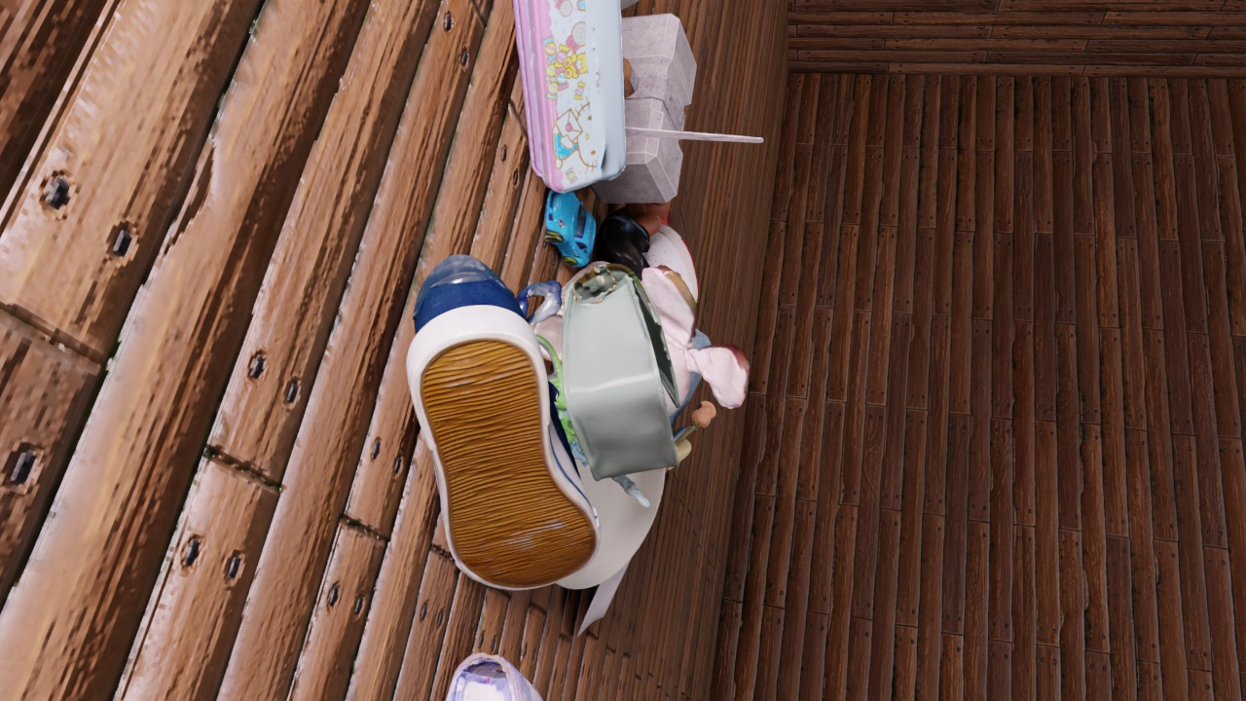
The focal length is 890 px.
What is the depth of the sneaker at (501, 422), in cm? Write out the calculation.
Edges: (469, 255), (524, 589)
Actual size across the view ≈ 23.3 cm
Apparent size = sqrt((524 - 469)^2 + (589 - 255)^2) = 338 px
Distance from the camera = focal length * actual size / apparent size = 890 * 23.3 / 338 = 61.4 cm
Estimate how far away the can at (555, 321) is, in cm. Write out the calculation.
Edges: (603, 261), (547, 367)
Actual size across the view ≈ 10.7 cm
Apparent size = sqrt((603 - 547)^2 + (367 - 261)^2) = 120 px
Distance from the camera = focal length * actual size / apparent size = 890 * 10.7 / 120 = 79.4 cm
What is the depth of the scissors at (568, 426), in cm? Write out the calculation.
Edges: (537, 333), (644, 508)
Actual size across the view ≈ 15.8 cm
Apparent size = sqrt((644 - 537)^2 + (508 - 333)^2) = 205 px
Distance from the camera = focal length * actual size / apparent size = 890 * 15.8 / 205 = 68.6 cm
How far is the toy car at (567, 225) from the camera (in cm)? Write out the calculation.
Edges: (570, 192), (570, 267)
Actual size across the view ≈ 6.7 cm
Apparent size = 267 - 192 = 75 px
Distance from the camera = focal length * actual size / apparent size = 890 * 6.7 / 75 = 79.5 cm
